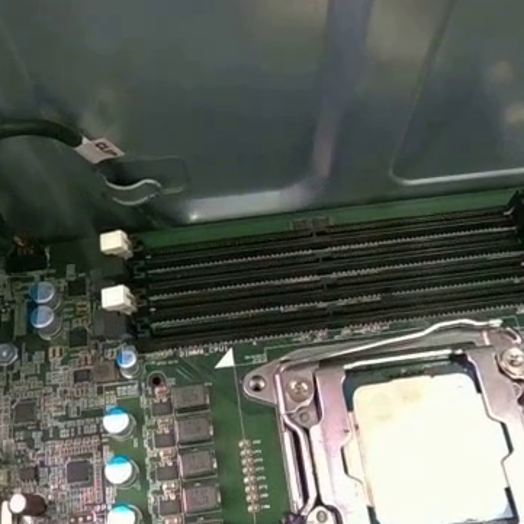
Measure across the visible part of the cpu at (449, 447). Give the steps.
Real size ≈ 4.4 cm
Endpoints: (361, 457), (505, 442)
Apparent size = √((505 − 361)² + (457 − 442)²) = 145 px
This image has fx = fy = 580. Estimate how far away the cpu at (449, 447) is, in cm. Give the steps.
Distance = focal length × real size ÷ apparent size = 580 × 4.4 ÷ 145 = 17.6 cm
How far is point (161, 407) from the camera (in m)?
0.185
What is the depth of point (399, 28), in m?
0.144
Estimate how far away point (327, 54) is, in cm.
15.0
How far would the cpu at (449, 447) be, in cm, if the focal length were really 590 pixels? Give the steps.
Distance = focal length × real size ÷ apparent size = 590 × 4.4 ÷ 145 = 17.9 cm
